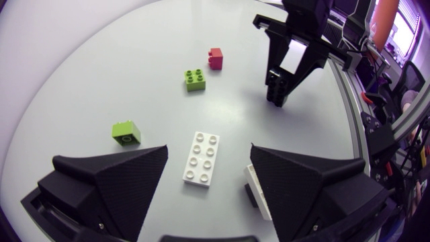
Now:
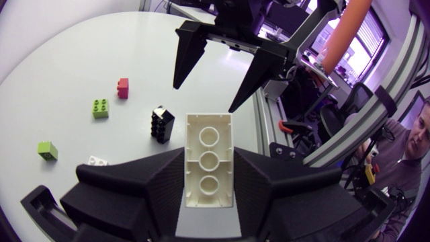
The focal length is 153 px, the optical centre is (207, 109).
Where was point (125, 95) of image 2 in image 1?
[220, 65]
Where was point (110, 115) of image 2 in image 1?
[207, 87]
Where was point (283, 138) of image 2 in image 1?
[367, 108]
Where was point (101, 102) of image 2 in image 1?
[195, 73]
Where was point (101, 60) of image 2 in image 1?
[174, 36]
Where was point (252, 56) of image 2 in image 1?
hidden
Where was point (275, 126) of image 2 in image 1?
[359, 96]
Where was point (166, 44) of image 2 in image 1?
[238, 20]
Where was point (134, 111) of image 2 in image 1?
[233, 81]
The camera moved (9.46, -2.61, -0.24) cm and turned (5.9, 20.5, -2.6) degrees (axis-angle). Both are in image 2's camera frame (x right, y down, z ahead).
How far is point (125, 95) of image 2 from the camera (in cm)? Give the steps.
Same point in image 1: (220, 65)
Lens distortion: too large to triangulate
Depth by eye ≈ 28.4 cm
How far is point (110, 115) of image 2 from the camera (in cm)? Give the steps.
Same point in image 1: (207, 87)
Lens distortion: too large to triangulate
Depth by eye ≈ 25.1 cm
